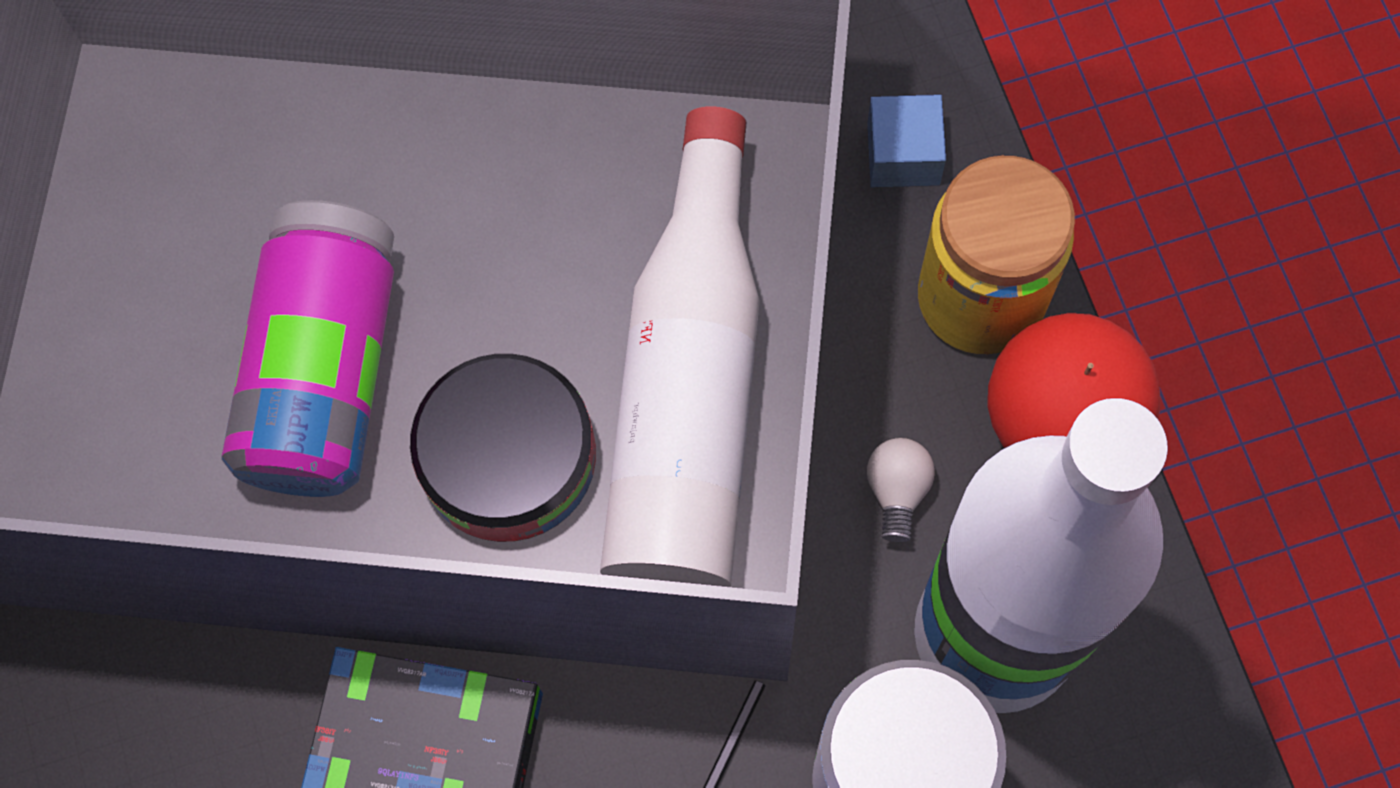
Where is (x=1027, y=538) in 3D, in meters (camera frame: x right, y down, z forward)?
(0.114, 0.050, 0.651)

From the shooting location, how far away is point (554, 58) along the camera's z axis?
0.934 m

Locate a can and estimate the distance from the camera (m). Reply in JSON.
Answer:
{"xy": [503, 447], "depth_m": 0.861}

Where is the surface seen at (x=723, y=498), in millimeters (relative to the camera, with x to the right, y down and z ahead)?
(11, 47, 837)

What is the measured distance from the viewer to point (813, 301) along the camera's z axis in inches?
29.10

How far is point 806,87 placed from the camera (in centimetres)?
93.6

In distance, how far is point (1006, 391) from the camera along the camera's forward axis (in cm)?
84.5

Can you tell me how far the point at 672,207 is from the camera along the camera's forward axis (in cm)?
93.5

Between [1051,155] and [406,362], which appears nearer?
[406,362]

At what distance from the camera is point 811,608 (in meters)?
0.873

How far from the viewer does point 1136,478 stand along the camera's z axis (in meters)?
0.578

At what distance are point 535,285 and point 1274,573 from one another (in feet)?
2.938

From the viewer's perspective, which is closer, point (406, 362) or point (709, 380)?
point (709, 380)

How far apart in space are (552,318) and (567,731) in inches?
7.96

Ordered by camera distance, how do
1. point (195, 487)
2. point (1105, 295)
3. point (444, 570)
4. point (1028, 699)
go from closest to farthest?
1. point (444, 570)
2. point (1028, 699)
3. point (195, 487)
4. point (1105, 295)

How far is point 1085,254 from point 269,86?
916 millimetres

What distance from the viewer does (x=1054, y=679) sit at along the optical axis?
781mm

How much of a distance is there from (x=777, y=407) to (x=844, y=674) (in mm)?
132

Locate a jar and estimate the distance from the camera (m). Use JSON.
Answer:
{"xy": [311, 351], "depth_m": 0.849}
